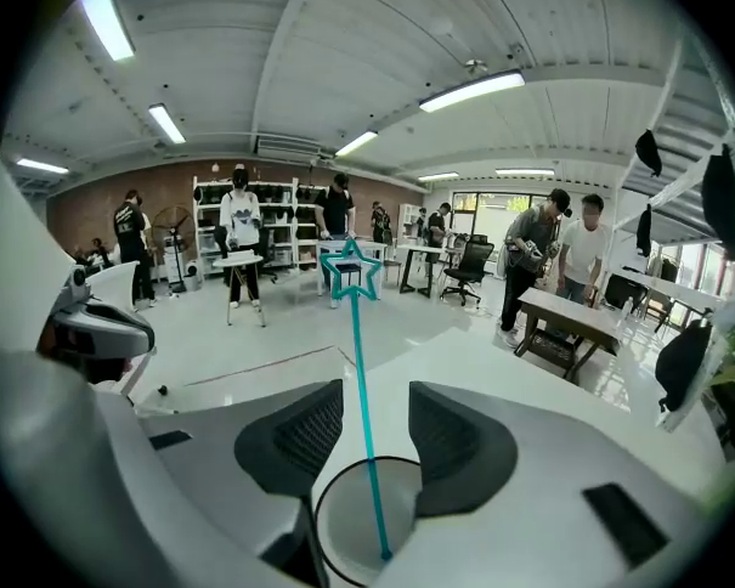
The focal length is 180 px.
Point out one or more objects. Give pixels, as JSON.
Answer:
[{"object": "star stick", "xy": [360, 367]}, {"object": "cup", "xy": [348, 525]}]

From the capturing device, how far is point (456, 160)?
3644mm

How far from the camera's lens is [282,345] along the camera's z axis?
1638 mm

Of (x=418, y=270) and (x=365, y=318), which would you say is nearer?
(x=365, y=318)

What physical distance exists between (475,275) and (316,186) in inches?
165.96

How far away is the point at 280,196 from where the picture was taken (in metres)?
3.72

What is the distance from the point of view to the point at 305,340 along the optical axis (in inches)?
68.91

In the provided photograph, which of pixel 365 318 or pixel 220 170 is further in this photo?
pixel 220 170

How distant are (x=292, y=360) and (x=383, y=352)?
31.88 inches

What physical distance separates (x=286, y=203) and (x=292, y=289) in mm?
2248

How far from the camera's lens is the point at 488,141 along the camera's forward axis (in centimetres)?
264.6

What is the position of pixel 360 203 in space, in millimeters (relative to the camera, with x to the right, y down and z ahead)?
(-221, -2649, 5049)

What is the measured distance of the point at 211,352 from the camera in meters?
1.38

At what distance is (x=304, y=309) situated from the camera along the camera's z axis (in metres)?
2.40

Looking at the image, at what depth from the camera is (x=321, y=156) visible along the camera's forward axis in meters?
3.88

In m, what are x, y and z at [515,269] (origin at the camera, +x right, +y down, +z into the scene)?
(1.725, -0.284, 1.785)

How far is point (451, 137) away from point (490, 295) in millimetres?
3384

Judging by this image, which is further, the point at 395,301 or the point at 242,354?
the point at 395,301
